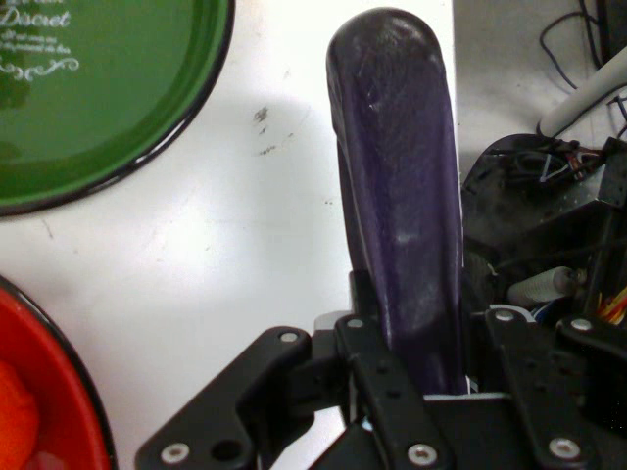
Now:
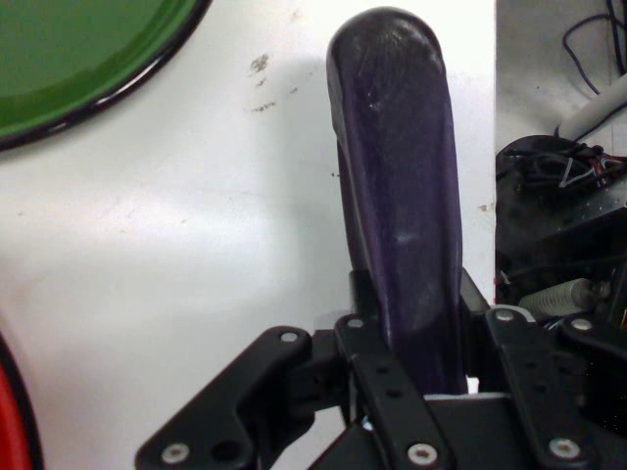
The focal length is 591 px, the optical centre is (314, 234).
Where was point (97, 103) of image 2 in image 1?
[136, 161]
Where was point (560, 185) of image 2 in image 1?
[540, 180]
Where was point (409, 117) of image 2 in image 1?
moved
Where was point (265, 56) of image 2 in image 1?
[265, 108]
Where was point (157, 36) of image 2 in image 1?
[178, 103]
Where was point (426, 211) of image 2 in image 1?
moved
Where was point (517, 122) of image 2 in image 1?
[500, 122]
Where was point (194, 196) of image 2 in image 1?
[214, 228]
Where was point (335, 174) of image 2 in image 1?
[328, 202]
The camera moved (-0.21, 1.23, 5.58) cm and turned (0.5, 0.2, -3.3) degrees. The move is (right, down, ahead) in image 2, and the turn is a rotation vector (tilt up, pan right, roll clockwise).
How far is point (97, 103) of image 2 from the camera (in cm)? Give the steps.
Match in image 1: (136, 161)
Lens distortion: small
With the camera's turn undone = (136, 161) rotated by (-0.5, -0.2, 3.3) degrees = (138, 156)
Disparity in y = 156 - 103 = 53 px
Pixels from centre = 156 - 234 = -78 px
Depth = (focal length × move down - pixels from centre × move ahead) / disparity = (591 × 1.23 - (-78) × 5.58) / 53 = (726.93 - (-435.24)) / 53 = 1162.17 / 53 = 21.9 cm
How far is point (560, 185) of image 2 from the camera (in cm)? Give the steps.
Match in image 1: (540, 180)
Lens distortion: small
With the camera's turn undone = (540, 180) rotated by (-0.5, -0.2, 3.3) degrees = (540, 198)
Disparity in x = 540 - 560 = -20 px
Pixels from centre = 540 - 314 = 226 px
Depth = (focal length × move right - pixels from centre × move ahead) / disparity = (591 × (-0.21) - 226 × 5.58) / (-20) = (-124.11 - 1261.08) / (-20) = -1385.19 / (-20) = 69.3 cm
